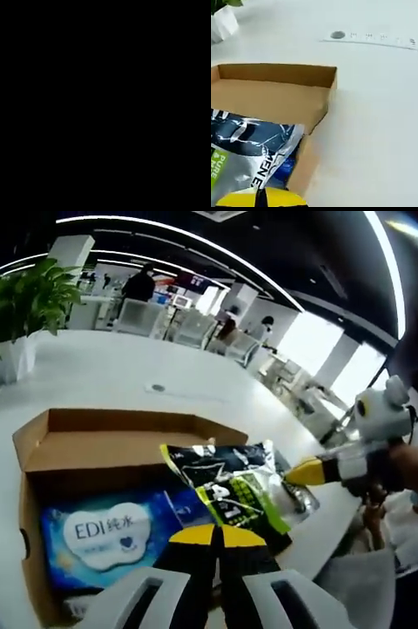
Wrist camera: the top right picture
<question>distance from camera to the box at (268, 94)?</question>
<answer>298 mm from the camera.</answer>
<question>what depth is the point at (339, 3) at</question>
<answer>584 mm or so.</answer>
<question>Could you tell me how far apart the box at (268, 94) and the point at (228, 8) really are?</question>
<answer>About 484 mm.</answer>
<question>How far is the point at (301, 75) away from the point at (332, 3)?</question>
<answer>roughly 436 mm</answer>
